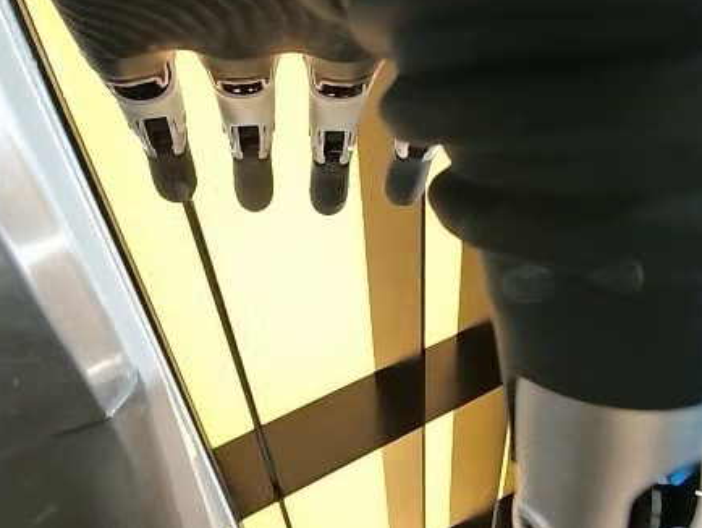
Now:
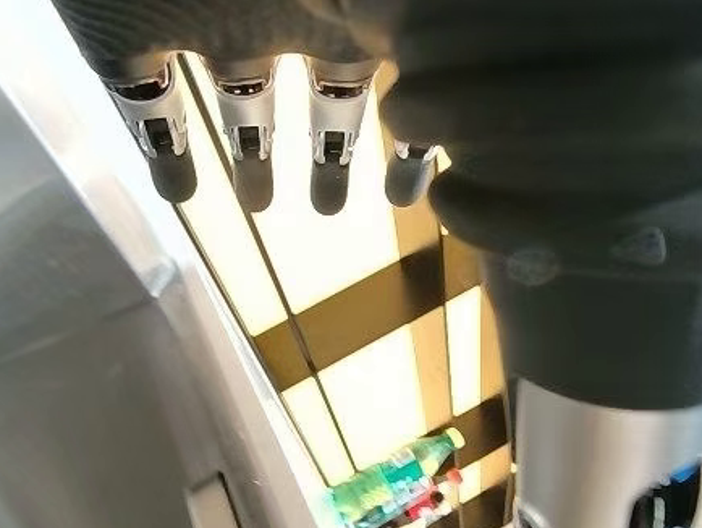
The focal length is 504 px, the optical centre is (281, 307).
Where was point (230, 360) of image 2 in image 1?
[194, 510]
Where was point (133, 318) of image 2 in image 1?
[80, 440]
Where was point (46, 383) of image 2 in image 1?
out of view
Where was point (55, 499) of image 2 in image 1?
out of view
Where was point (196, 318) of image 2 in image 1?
[157, 448]
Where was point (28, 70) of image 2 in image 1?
out of view
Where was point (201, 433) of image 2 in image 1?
out of view
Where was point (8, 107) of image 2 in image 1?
out of view
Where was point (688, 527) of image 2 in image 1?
on the gripper
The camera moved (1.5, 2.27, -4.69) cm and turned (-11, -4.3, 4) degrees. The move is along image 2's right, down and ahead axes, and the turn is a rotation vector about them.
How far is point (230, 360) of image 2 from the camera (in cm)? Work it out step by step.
Same point in image 1: (194, 510)
Lens distortion: small
Corrected for the turn = (194, 510) rotated by (11, 4.3, -4) degrees = (246, 407)
Parallax in y = 407 - 360 = 47 px
Pixels from centre = 407 - 307 = 100 px
Depth = (focal length * move down - pixels from centre * move ahead) / parallax = (504 * 2.27 - 100 * (-4.69)) / 47 = (1144.08 - (-469)) / 47 = 1613.08 / 47 = 34.3 cm
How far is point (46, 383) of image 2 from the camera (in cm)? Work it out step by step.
Same point in image 1: out of view, so can't triangulate
Estimated depth ~ 38.3 cm
